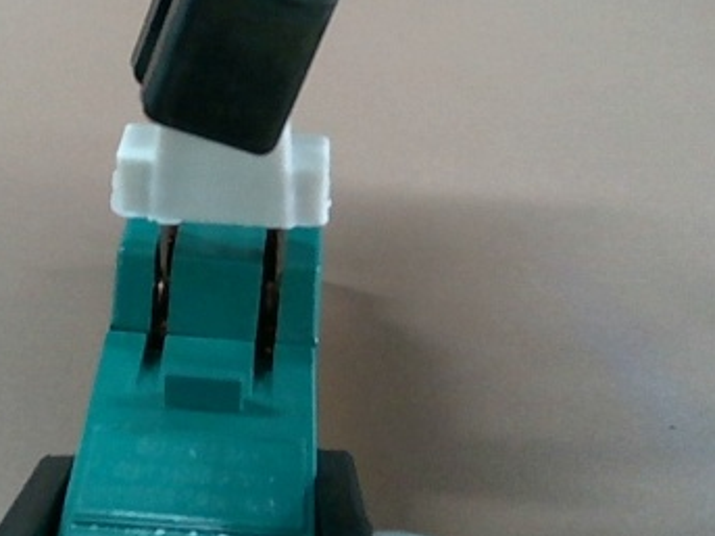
(1) In this picture, how far from the camera is the spot at (205, 409)? (Unit: millimeters)
Solution: Around 145mm.
(2) I want the depth gap: how far behind the block located at (201, 476) is the spot at (442, 464)? (Unit: millimeters)
Solution: 50mm farther.
(3) Estimate depth: the spot at (105, 213). (Unit: millimeters)
Solution: Roughly 228mm from the viewpoint.
(4) So is the spot at (590, 34) further from the camera than 750mm, would you say? Return a boolean.
Solution: False
